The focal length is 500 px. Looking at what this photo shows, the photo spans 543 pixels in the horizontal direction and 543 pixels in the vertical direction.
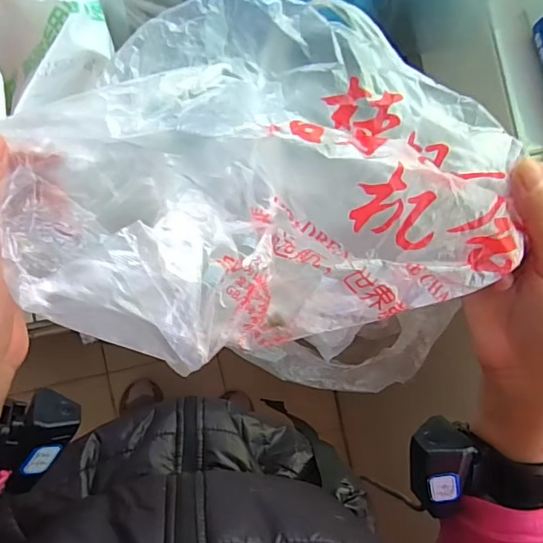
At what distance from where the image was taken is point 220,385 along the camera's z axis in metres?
1.318

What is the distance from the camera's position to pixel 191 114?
0.772ft

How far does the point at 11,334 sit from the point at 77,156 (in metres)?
0.101

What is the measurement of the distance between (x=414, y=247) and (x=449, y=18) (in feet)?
1.258

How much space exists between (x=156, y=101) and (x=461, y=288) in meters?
0.173

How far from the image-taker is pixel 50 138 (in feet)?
0.828

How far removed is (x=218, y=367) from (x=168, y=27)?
113.5cm

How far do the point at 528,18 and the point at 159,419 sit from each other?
48.4 centimetres

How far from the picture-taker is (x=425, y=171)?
226 mm

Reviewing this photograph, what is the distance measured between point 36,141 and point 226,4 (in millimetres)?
115

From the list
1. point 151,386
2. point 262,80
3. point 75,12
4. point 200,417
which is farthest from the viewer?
point 151,386

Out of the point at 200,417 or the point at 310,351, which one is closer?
the point at 200,417

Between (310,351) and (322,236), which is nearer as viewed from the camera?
(322,236)

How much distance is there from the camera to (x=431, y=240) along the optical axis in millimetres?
245

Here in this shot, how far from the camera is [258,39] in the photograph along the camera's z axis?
0.261 m

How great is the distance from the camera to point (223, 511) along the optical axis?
0.256m

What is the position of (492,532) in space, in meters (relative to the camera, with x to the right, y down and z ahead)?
(0.146, 0.174, 0.320)

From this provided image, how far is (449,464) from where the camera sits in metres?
0.307

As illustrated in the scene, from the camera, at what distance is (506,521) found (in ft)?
1.033

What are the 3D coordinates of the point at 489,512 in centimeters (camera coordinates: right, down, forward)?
(14.3, 16.0, 32.0)

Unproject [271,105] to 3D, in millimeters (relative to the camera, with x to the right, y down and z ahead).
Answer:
(-1, -78, 250)

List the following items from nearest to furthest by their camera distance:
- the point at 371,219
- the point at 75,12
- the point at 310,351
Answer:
the point at 371,219 → the point at 75,12 → the point at 310,351

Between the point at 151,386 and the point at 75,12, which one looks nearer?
the point at 75,12
